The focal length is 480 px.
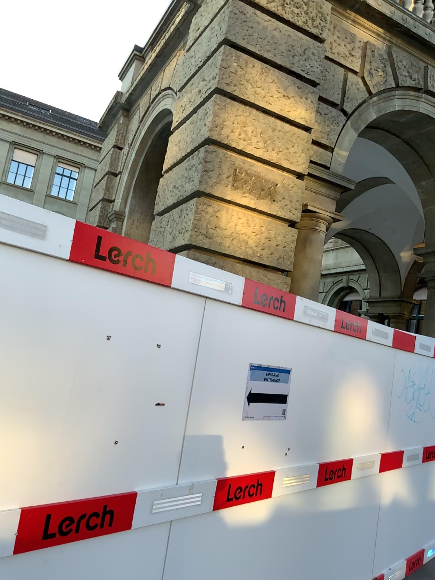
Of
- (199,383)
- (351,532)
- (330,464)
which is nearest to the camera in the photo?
(199,383)

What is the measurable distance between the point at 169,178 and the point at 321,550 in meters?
3.42

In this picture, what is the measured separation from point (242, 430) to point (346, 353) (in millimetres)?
1192

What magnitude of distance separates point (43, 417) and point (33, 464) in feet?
0.52

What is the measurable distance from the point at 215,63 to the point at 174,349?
3540 millimetres

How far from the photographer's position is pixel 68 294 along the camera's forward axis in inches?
68.6

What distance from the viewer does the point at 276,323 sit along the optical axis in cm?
271

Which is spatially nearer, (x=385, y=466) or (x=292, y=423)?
(x=292, y=423)

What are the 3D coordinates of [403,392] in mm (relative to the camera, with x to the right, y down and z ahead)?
(1603, 930, 4156)

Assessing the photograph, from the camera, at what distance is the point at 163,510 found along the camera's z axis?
211 cm

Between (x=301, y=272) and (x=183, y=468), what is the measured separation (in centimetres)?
308

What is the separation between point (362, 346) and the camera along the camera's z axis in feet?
11.7

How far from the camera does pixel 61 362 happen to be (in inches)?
67.8

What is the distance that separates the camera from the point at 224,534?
7.98 feet

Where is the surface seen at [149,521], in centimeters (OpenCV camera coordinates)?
(-28, 101, 205)

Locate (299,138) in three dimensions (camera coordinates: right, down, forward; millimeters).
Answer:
(847, -1498, 4977)

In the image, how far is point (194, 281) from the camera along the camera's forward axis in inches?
86.7

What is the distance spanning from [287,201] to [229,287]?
2739 mm

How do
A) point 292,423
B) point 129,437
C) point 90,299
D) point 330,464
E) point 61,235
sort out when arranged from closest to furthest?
point 61,235
point 90,299
point 129,437
point 292,423
point 330,464

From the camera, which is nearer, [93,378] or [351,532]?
[93,378]

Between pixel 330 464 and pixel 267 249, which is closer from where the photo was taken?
pixel 330 464

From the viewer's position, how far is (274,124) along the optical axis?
190 inches

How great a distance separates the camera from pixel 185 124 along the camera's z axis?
16.3 ft
